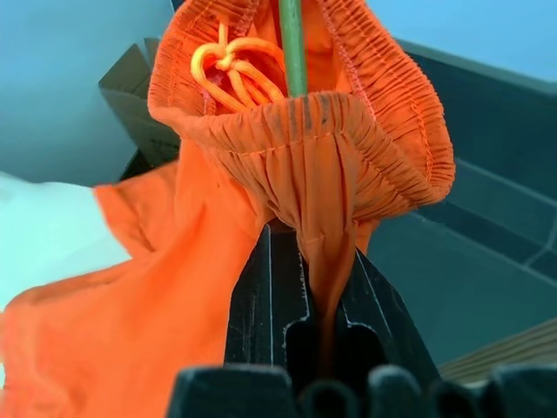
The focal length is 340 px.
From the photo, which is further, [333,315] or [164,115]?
[164,115]

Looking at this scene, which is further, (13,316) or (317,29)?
(13,316)

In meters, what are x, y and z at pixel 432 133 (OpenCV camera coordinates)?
(0.048, -0.022, 0.104)

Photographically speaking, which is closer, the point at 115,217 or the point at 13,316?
the point at 13,316

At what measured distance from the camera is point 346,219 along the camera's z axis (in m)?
0.07

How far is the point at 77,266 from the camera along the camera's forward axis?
319 millimetres

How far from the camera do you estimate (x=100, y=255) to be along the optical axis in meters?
0.33

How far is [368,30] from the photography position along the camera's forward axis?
0.11 meters

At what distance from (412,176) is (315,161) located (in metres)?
0.03

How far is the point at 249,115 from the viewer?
61mm

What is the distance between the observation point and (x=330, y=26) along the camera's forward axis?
0.361ft

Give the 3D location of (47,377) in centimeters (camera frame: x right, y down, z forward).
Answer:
(-14.1, 10.7, 21.3)

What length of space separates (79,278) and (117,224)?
6.1cm

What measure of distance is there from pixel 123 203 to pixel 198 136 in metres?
0.32

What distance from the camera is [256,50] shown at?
0.376ft

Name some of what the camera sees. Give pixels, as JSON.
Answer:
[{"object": "thin grey-olive wire hanger", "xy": [292, 47]}, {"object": "orange shorts", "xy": [217, 287]}]

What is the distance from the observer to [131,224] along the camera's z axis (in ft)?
1.12

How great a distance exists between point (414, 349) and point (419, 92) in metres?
0.08
